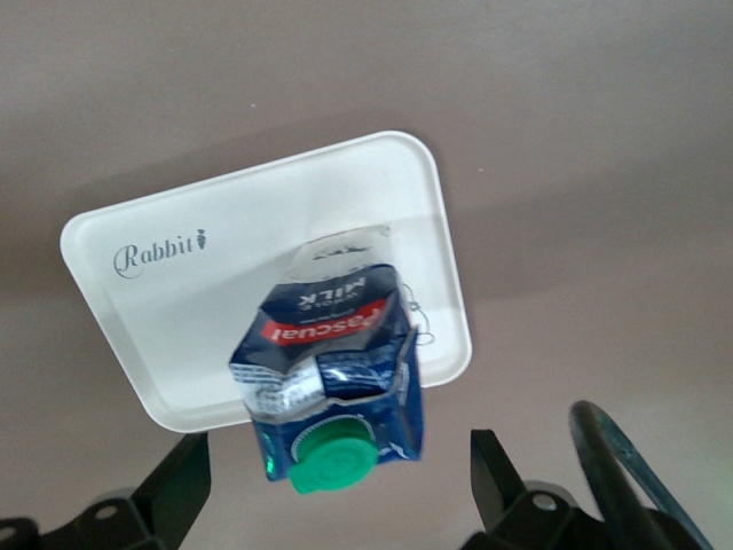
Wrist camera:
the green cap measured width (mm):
35
